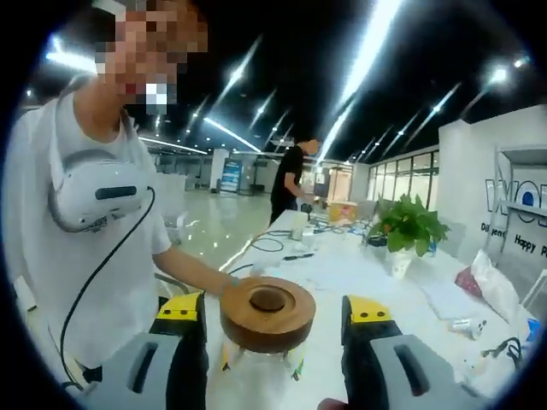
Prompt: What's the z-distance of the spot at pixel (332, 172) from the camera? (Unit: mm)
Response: ~5305 millimetres

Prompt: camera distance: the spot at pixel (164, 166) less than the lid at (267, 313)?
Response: no

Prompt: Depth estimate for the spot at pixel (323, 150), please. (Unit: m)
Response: ~5.183 metres

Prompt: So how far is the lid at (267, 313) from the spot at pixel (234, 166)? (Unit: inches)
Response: ~227.3 inches

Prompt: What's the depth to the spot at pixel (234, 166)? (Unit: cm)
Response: ~552.5 centimetres

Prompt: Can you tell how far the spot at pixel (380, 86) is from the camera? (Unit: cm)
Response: ~214.0 centimetres

